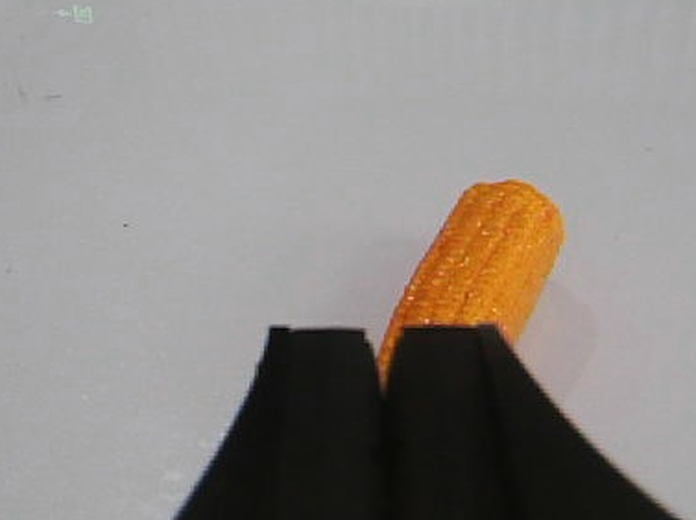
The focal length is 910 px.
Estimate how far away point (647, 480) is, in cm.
30.1
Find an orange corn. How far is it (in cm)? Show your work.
Location: (486, 257)
Edges: (418, 266), (529, 321)
Span in pixels = sqrt((529 - 418)^2 + (321 - 266)^2) = 124 px
Real span ≈ 4.6 cm
Depth = focal length * real span / span in pixels = 910 * 4.6 / 124 = 33.8 cm
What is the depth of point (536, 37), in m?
0.611
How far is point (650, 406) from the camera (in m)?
0.328
